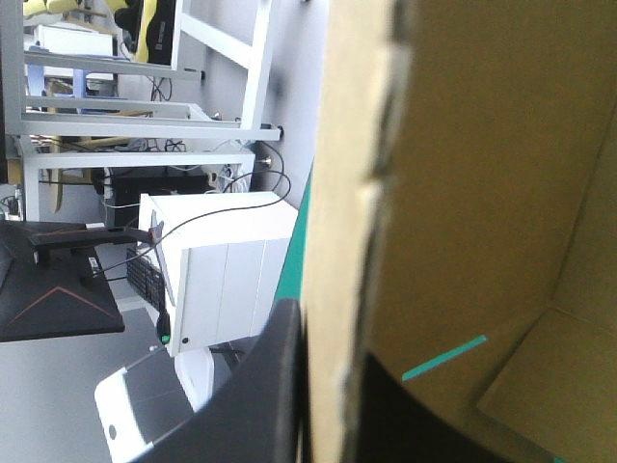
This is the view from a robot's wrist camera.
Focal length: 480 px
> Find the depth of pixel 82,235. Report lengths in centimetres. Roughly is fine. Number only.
160
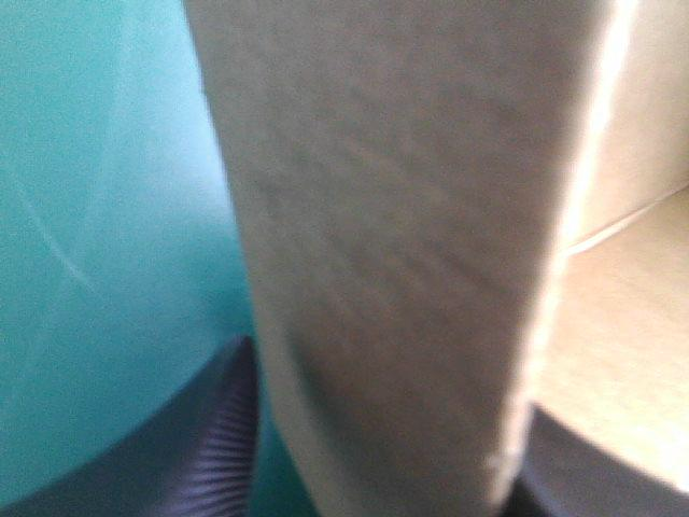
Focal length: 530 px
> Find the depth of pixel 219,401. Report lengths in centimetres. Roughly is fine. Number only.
9
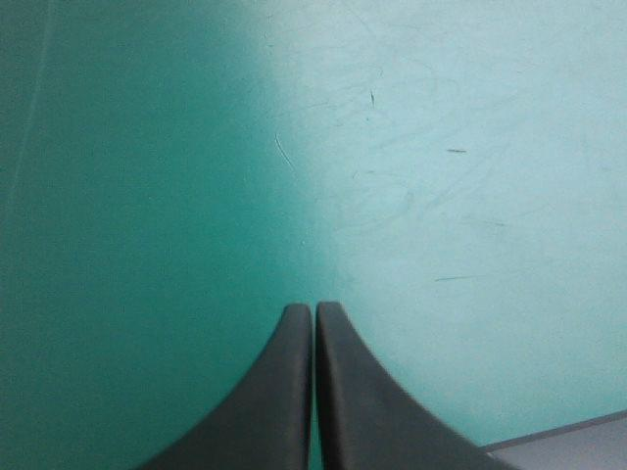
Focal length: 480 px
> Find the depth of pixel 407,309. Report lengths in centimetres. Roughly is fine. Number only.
20
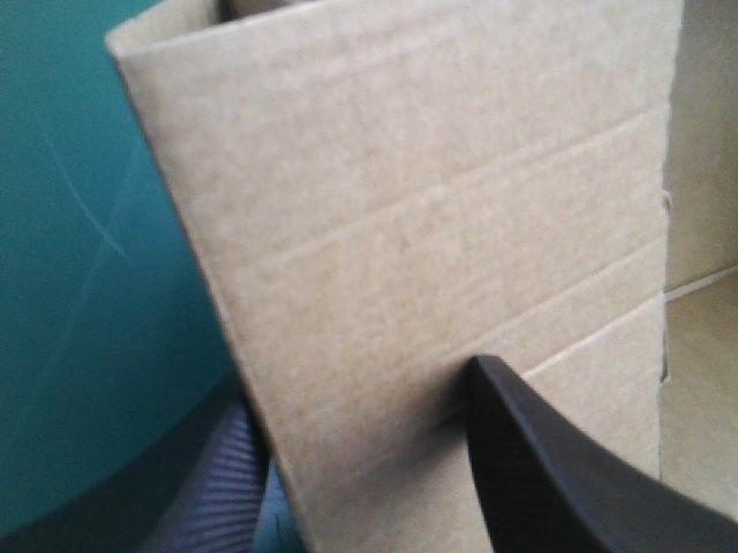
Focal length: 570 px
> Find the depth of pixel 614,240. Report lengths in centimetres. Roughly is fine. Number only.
13
